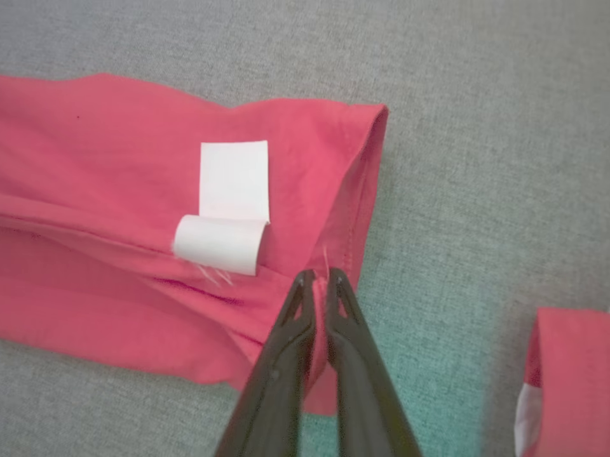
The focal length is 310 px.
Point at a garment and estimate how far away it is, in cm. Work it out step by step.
Pixel: (54, 162)
Endpoints: (117, 365), (149, 83)
Size in the image = sqrt((149 - 117)**2 + (365 - 83)**2) = 284 px
Actual size ~ 12.2 cm
Distance from the camera = focal length * actual size / size in the image = 310 * 12.2 / 284 = 13.3 cm
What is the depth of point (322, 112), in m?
0.129
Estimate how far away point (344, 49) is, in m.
0.162
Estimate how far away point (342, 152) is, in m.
0.124
